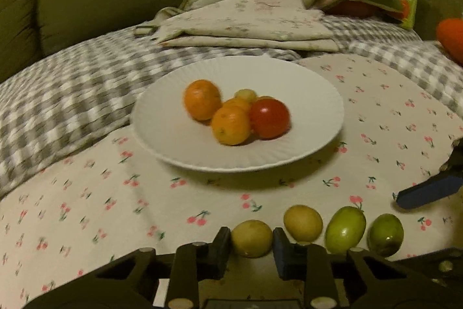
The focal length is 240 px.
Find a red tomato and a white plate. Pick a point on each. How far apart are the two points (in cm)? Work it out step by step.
Red tomato: pixel (270, 118), depth ≈ 20.9 cm
White plate: pixel (306, 138), depth ≈ 20.4 cm
Difference across the image ≈ 3.6 cm
Depth difference = 20.9 − 20.4 = 0.5 cm
Straight-line distance = √(difference across the image² + depth difference²) = √(3.6² + 0.5²) = 3.6 cm
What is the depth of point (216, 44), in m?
0.318
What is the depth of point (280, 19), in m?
0.407
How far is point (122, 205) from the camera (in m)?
0.187
